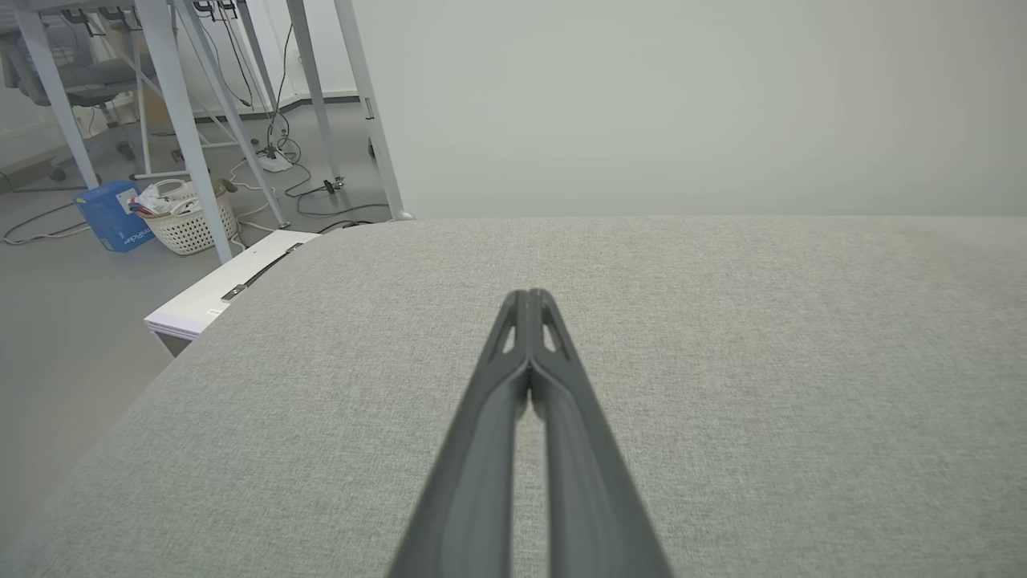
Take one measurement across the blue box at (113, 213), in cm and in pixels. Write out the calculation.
Actual size ≈ 22.9 cm
Opposite edges: (101, 184), (129, 249)
Size in pixels = √((129 − 101)² + (249 − 184)²) = 71 px
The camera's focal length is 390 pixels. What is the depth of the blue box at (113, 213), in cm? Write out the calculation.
Distance from the camera = focal length × actual size ÷ size in pixels = 390 × 22.9 ÷ 71 = 125.8 cm
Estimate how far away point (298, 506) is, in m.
0.216
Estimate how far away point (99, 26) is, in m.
1.932
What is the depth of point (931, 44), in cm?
47.7
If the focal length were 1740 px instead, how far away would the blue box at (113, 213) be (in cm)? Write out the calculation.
Distance from the camera = focal length × actual size ÷ size in pixels = 1740 × 22.9 ÷ 71 = 561.2 cm
